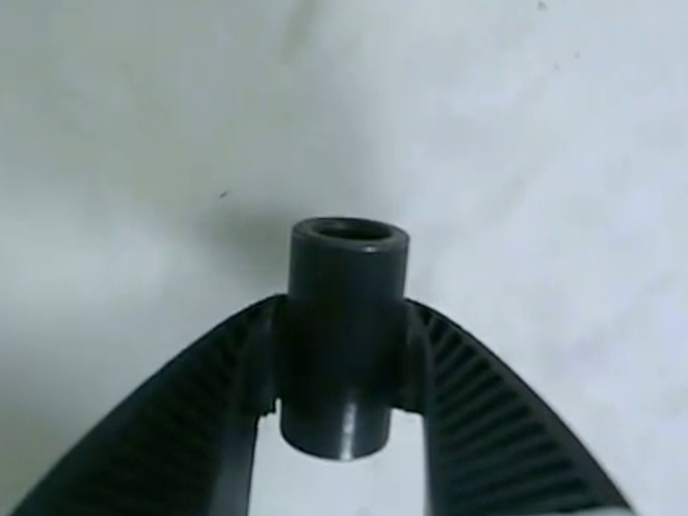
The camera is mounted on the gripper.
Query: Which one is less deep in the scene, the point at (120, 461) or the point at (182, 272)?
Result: The point at (120, 461).
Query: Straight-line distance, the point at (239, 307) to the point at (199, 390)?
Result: About 0.045 metres.
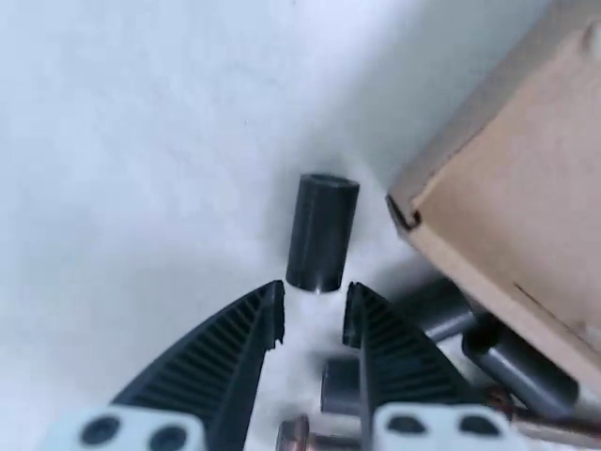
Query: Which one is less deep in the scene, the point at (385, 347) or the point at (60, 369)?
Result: The point at (385, 347).
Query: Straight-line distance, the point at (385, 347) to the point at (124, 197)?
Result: About 0.102 metres.
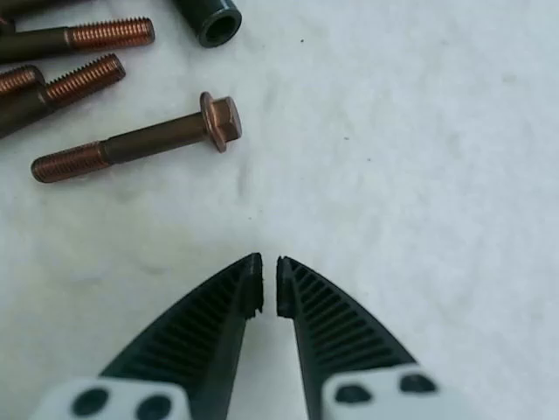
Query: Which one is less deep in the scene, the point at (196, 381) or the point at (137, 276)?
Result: The point at (196, 381).
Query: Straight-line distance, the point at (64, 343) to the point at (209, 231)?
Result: About 0.064 metres.
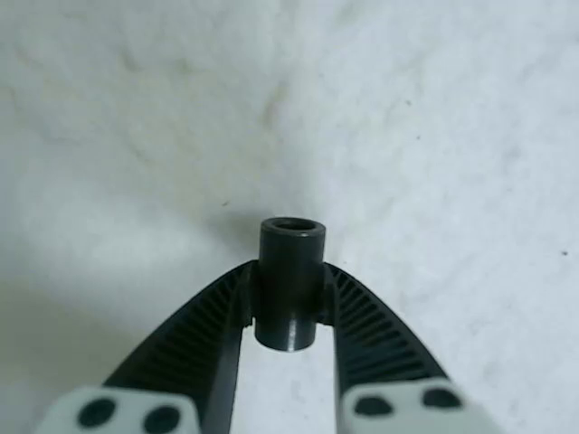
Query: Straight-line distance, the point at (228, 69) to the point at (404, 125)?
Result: About 0.058 metres.
